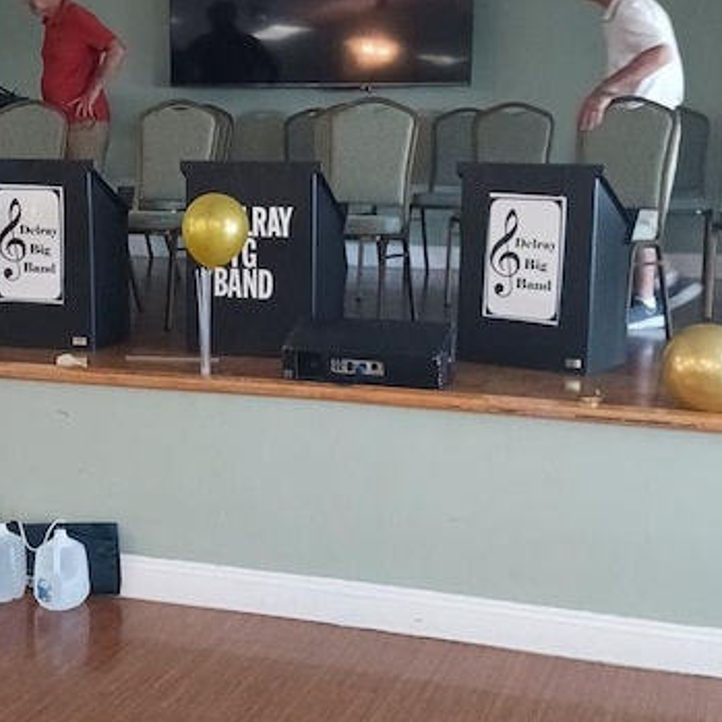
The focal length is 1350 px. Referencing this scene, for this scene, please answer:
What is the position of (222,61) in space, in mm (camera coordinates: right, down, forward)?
(-818, -1770, 7886)

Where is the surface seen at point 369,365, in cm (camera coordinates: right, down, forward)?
(2, 1, 340)

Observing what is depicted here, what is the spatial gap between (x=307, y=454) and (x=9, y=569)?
2.87 feet

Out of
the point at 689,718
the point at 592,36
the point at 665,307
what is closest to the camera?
the point at 689,718

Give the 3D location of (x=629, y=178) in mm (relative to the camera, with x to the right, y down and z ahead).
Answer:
(952, -646, 4821)

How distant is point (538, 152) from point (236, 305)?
7.67 ft

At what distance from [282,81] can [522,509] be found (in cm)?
497

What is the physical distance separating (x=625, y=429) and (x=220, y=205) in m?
1.18

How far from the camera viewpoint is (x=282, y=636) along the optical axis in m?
3.38

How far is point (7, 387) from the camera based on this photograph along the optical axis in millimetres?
3664

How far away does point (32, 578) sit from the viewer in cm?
362

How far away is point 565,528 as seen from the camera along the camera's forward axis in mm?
3279

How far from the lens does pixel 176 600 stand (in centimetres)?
357

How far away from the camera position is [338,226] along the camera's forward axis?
4087mm

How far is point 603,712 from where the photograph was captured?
9.84 feet

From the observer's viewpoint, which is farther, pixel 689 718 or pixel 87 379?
pixel 87 379

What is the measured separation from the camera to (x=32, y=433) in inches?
144

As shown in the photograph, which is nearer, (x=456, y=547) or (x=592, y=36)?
(x=456, y=547)

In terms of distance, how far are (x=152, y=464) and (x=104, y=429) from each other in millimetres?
165

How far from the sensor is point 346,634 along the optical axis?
3408mm

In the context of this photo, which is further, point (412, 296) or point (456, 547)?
point (412, 296)

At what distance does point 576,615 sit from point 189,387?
1.12 metres

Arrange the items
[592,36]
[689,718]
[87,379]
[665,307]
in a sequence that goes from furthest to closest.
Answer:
[592,36] > [665,307] > [87,379] > [689,718]
